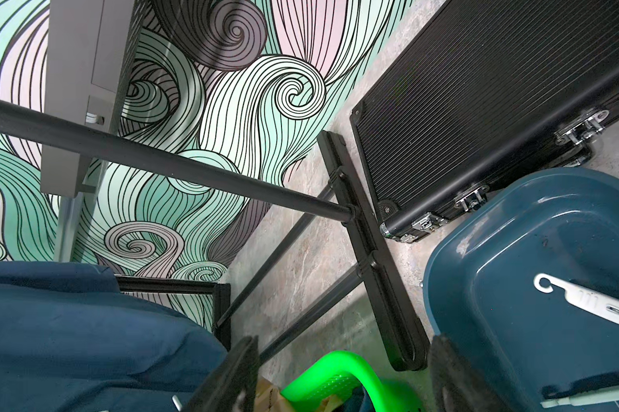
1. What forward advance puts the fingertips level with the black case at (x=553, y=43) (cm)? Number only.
18.7
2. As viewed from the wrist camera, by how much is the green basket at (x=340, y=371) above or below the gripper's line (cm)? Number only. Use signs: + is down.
+19.1
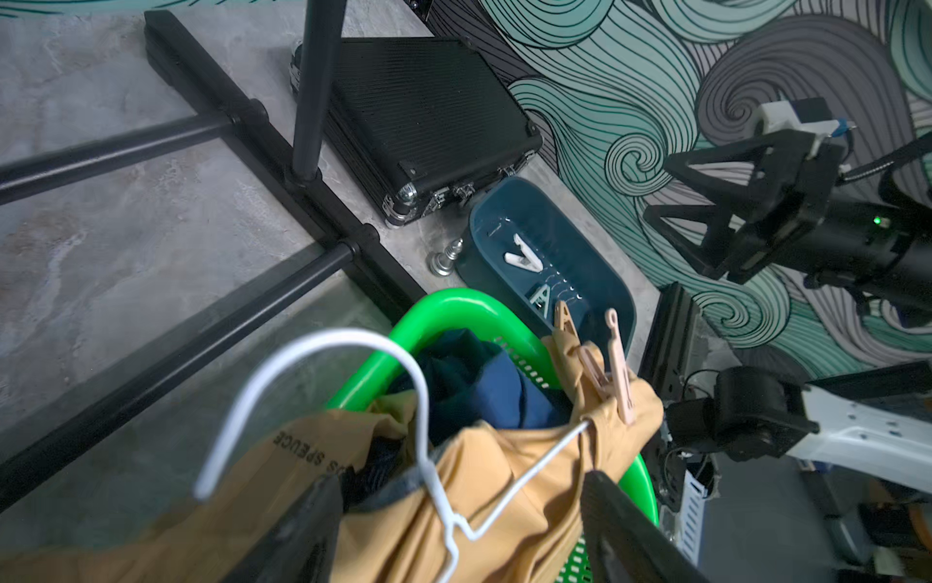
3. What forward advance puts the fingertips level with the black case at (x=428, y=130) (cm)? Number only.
36.4
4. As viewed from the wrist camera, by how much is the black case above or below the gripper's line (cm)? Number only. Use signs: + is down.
-7.9
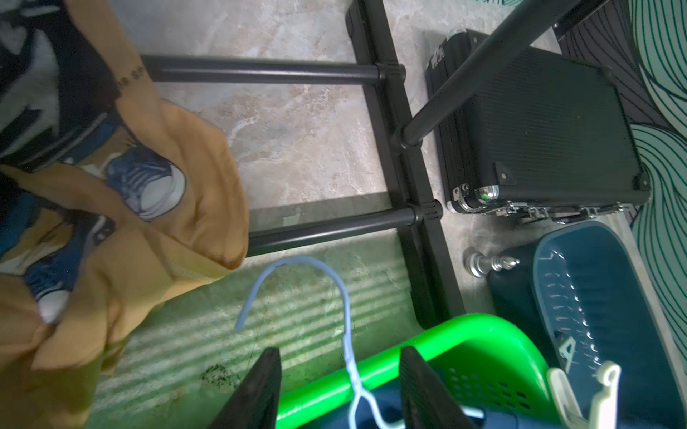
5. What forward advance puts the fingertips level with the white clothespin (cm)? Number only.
1.9
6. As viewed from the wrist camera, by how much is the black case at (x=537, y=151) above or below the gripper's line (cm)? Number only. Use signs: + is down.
-2.8
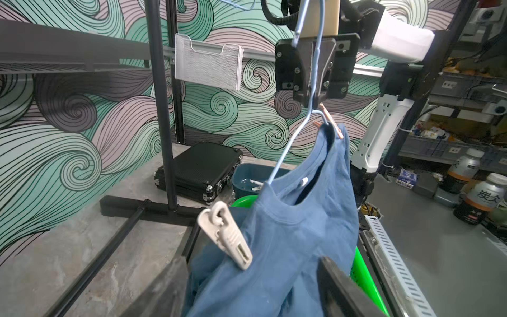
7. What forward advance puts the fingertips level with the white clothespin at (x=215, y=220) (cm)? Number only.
2.4
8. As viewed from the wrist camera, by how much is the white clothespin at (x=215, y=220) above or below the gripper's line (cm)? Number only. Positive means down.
-0.4
